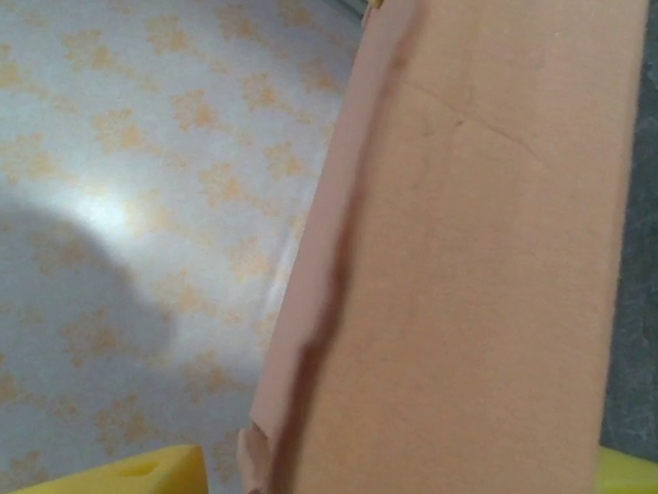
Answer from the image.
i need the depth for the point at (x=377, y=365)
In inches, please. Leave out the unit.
2.4
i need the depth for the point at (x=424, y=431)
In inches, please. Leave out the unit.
2.3
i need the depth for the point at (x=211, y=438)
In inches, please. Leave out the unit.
21.6
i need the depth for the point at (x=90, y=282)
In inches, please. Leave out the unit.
20.6
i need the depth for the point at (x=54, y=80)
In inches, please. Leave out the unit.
21.5
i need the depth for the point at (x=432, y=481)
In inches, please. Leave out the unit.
2.3
